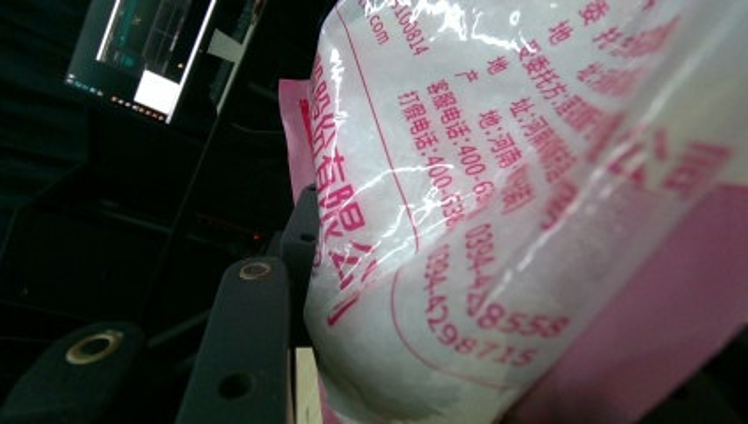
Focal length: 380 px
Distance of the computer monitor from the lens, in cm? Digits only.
152.1
